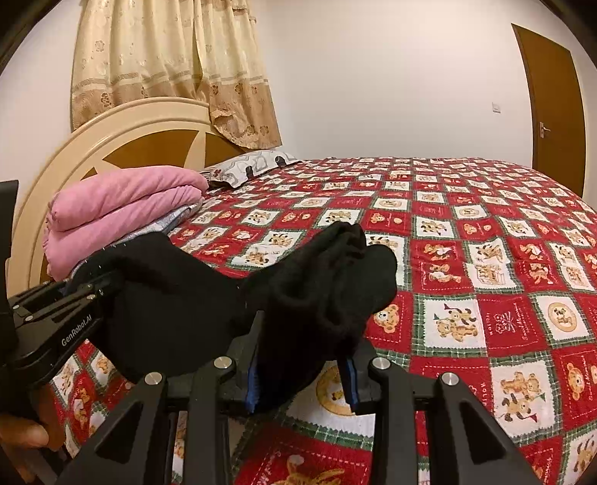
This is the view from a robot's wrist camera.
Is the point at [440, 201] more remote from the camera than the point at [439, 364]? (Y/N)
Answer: Y
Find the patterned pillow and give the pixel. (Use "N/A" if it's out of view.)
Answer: [247, 165]
